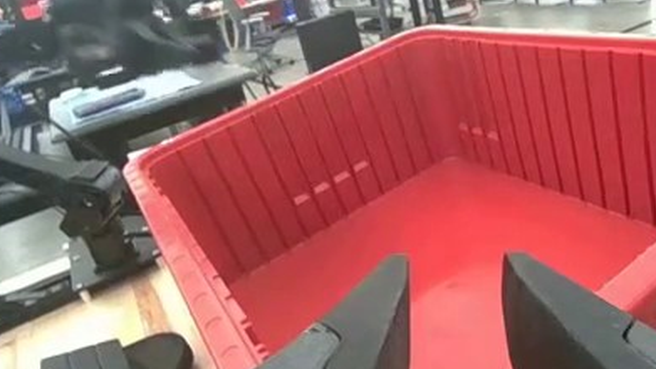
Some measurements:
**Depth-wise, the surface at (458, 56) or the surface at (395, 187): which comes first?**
The surface at (458, 56)

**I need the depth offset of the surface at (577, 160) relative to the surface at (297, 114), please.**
-13.3 cm

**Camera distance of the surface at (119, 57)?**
65.2 cm

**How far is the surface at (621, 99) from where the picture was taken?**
49.0 cm

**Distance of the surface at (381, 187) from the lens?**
79.9 cm

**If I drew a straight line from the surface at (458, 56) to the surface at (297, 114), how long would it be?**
22.4 cm

